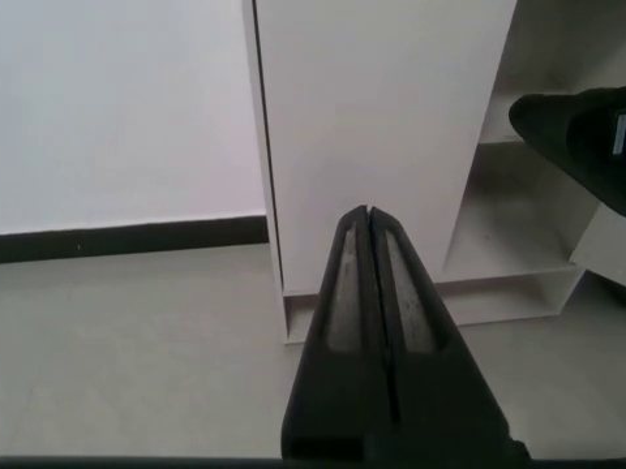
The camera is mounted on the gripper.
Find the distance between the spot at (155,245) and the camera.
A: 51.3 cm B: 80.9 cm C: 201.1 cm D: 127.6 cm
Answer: B
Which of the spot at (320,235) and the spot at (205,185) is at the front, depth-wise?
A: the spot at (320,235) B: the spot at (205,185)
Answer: A
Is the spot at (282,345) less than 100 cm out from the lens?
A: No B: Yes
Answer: B
